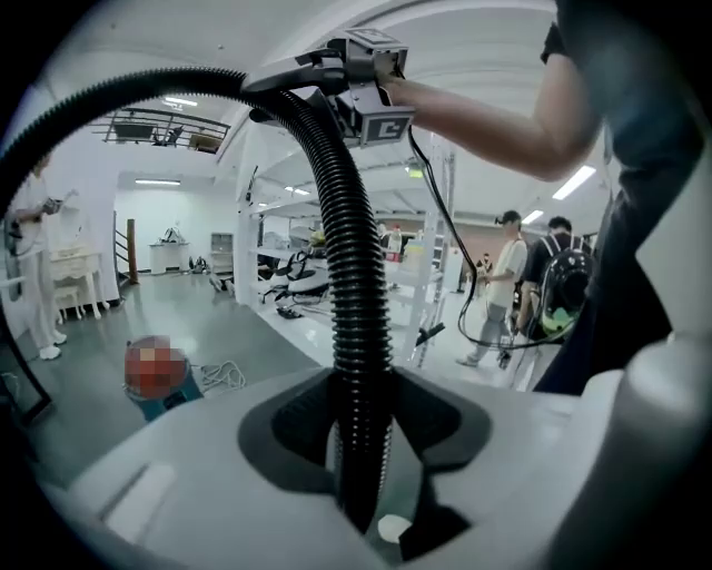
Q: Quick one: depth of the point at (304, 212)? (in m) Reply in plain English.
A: Approximately 1.65 meters.
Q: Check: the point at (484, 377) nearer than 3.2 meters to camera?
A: yes
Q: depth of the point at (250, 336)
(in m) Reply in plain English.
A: Roughly 1.32 meters.
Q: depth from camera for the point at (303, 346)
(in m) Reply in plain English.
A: 1.59 meters.
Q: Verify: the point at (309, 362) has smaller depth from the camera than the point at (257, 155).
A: yes
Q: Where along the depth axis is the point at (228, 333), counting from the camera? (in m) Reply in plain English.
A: Close to 1.29 meters.
